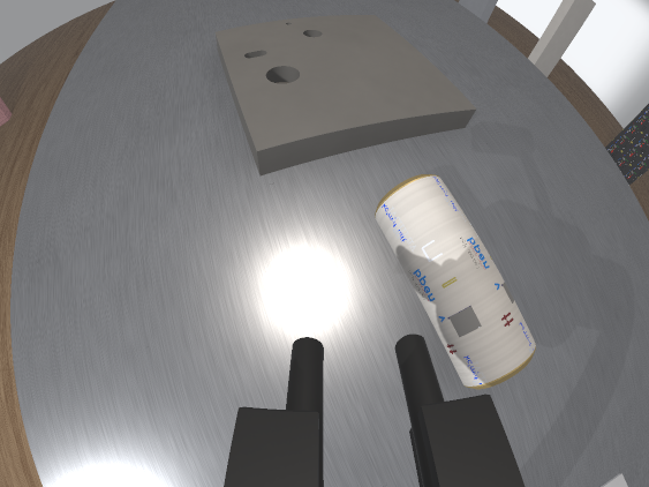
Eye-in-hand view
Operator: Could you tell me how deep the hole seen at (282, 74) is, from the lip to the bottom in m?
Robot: 0.019
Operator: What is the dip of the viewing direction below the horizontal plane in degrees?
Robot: 65
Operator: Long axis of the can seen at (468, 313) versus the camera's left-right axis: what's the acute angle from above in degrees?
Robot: 66
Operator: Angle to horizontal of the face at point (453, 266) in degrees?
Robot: 29
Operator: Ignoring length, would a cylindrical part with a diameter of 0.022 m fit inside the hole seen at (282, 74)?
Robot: yes
